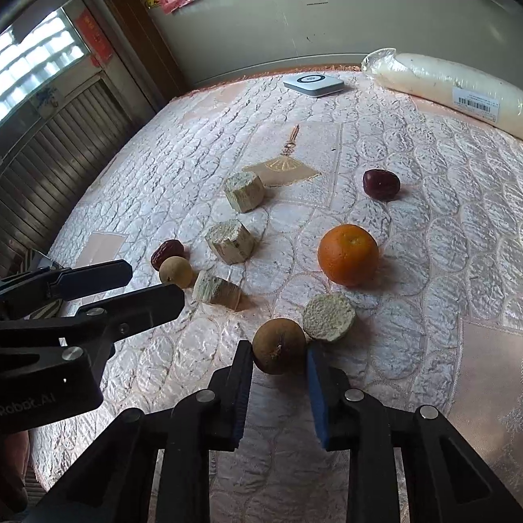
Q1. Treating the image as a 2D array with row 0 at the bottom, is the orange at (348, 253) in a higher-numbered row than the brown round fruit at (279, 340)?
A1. yes

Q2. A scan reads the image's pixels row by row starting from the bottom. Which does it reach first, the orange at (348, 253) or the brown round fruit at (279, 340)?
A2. the brown round fruit

